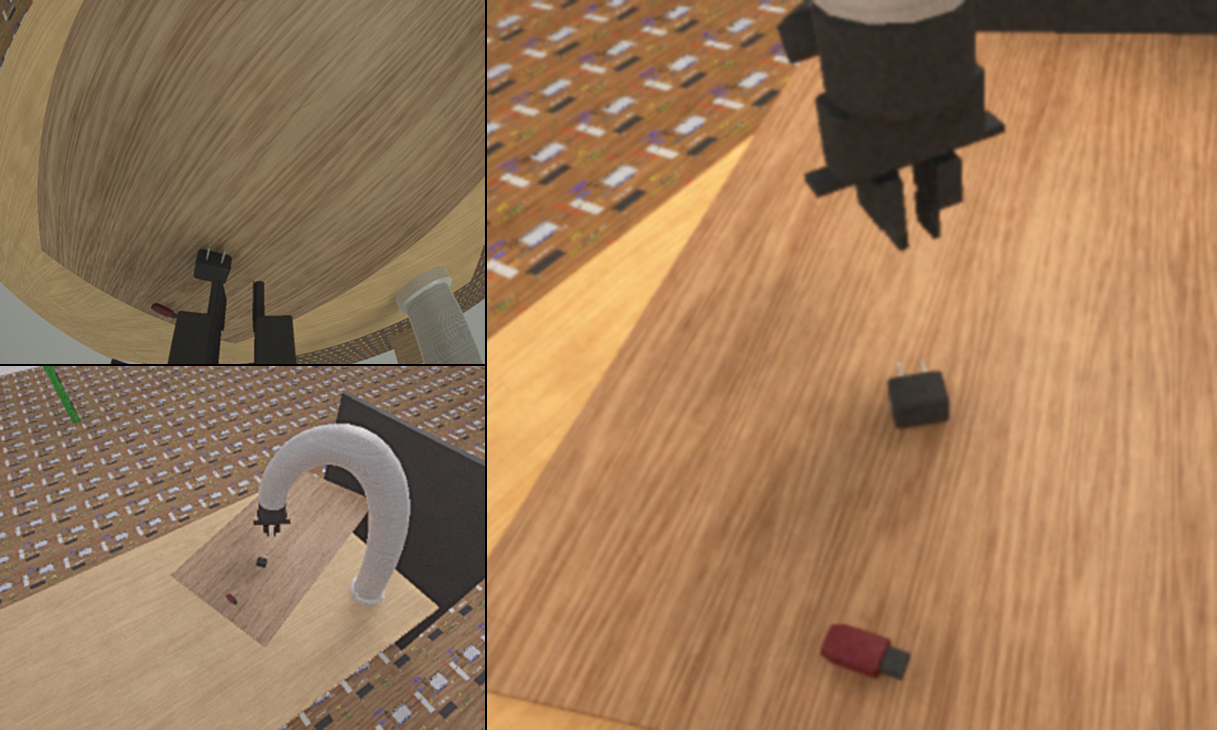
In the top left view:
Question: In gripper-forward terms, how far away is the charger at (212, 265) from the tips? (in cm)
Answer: 5.1cm

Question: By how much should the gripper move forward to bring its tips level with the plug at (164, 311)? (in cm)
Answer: 5.8cm

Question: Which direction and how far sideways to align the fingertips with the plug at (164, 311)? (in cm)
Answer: left: 11.4cm

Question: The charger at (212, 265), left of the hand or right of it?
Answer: left

